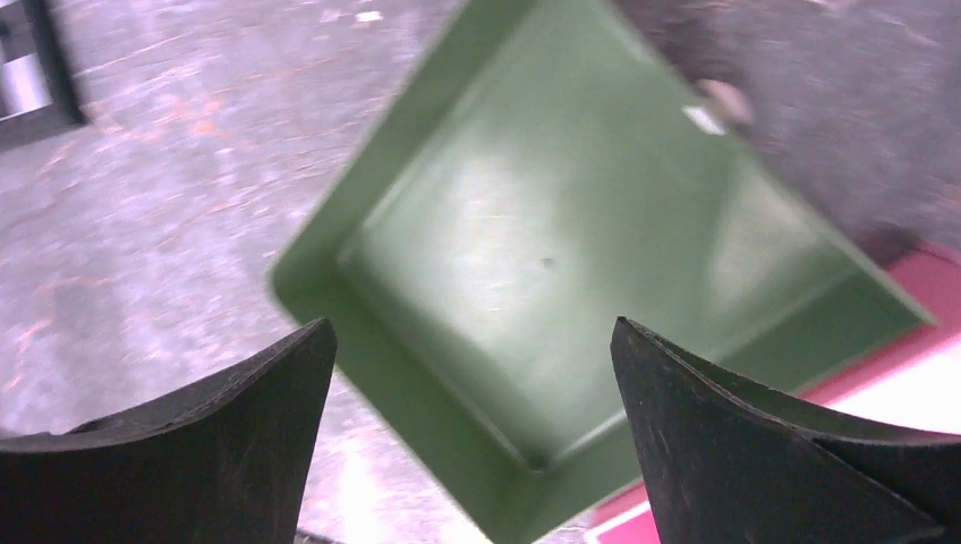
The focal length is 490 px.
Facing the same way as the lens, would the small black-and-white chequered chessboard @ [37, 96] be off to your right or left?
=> left
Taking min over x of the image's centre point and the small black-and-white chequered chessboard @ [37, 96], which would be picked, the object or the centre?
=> the object
